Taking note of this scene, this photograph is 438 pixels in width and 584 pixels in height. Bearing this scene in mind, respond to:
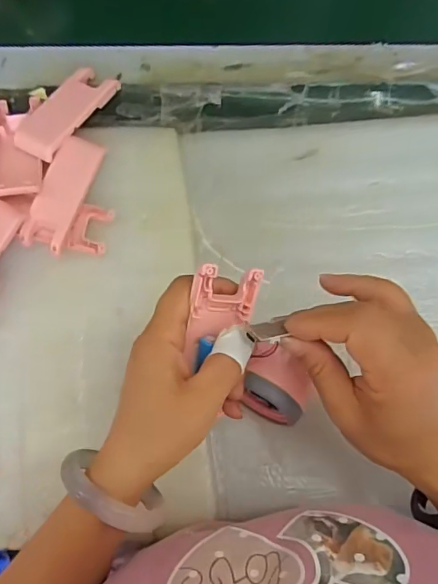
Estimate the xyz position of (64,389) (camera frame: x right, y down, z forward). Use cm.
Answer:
(-12.8, 8.1, 38.1)

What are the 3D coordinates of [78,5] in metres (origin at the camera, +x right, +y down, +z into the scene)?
(-0.140, -0.276, 0.519)

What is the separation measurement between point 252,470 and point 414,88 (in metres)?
0.367

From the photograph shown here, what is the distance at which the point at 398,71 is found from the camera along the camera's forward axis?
0.473 meters

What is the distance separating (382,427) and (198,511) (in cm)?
18.1

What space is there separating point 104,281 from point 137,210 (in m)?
0.068

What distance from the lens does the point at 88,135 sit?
0.434 meters

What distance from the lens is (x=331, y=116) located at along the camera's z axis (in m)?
0.462

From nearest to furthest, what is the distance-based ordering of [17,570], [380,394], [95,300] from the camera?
[380,394] → [17,570] → [95,300]

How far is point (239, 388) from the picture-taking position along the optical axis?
0.308m

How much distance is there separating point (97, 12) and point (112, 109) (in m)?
0.147

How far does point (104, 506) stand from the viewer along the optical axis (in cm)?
26.4

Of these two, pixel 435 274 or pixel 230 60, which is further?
pixel 230 60

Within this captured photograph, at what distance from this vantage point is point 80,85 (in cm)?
44.9

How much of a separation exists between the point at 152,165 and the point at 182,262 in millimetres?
89

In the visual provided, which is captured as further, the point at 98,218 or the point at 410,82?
the point at 410,82

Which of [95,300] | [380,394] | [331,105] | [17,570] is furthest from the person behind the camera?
[331,105]

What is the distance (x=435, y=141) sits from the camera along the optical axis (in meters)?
0.450

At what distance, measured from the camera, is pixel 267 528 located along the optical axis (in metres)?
0.289

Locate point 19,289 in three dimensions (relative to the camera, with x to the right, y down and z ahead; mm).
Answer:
(-168, -1, 398)

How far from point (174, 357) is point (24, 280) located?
0.200 metres

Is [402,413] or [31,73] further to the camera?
[31,73]

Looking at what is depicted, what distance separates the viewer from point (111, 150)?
0.435 metres
